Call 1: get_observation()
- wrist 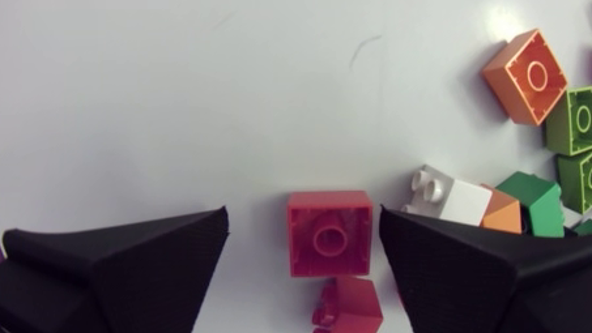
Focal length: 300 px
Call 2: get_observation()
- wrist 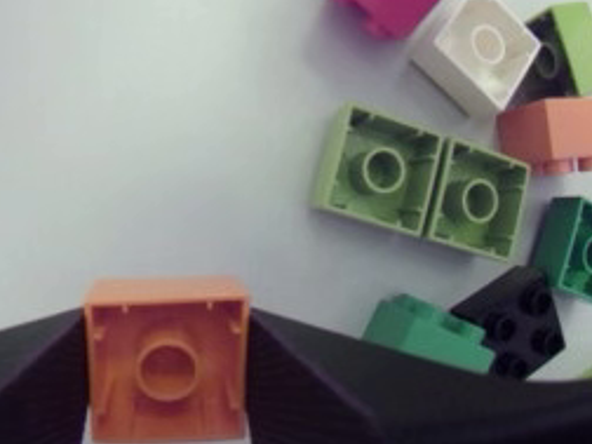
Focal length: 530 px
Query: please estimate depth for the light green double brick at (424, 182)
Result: About 15.7 cm from the camera.
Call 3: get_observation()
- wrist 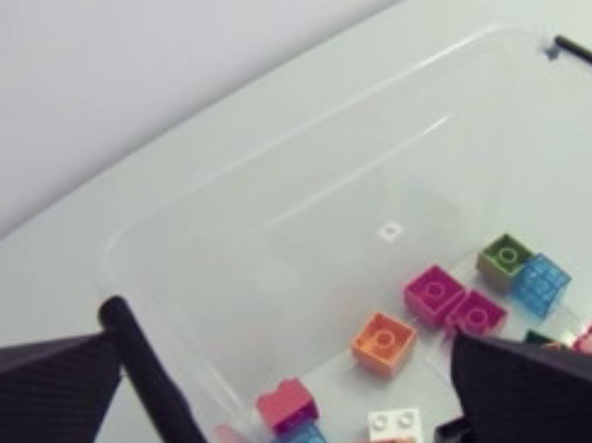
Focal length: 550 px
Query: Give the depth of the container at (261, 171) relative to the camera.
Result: Roughly 26.3 cm.
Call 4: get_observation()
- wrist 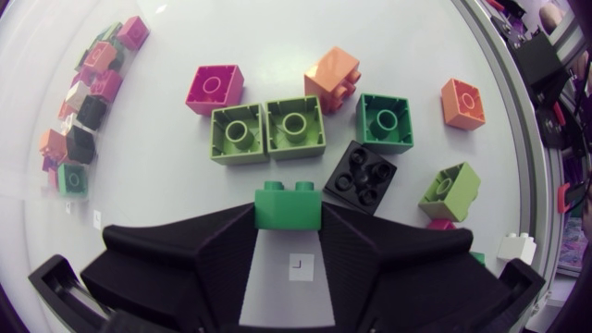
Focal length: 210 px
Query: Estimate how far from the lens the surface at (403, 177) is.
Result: Its depth is about 12.3 cm.
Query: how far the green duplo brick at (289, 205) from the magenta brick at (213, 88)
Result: It comes to 9.7 cm.
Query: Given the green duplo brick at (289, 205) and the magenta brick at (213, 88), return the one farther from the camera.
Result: The magenta brick.
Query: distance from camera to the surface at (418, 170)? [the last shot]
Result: It's 12.3 cm away.
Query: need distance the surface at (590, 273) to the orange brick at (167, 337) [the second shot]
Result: I'd say 16.3 cm.
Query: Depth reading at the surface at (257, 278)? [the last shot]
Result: That's 11.5 cm.
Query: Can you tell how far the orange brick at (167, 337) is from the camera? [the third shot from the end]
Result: Depth: 9.4 cm.
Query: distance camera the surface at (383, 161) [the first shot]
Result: Estimated at 12.6 cm.
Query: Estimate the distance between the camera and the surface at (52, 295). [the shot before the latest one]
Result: Its depth is about 45.0 cm.
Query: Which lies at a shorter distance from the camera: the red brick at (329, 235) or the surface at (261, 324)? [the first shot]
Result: The nearer one is the red brick at (329, 235).
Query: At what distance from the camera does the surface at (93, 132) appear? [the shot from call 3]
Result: Looks like 53.4 cm.
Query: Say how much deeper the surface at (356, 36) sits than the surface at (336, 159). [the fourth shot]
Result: Around 2.6 cm deeper.
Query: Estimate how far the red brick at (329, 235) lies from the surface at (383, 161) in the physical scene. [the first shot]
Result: approx 4.0 cm
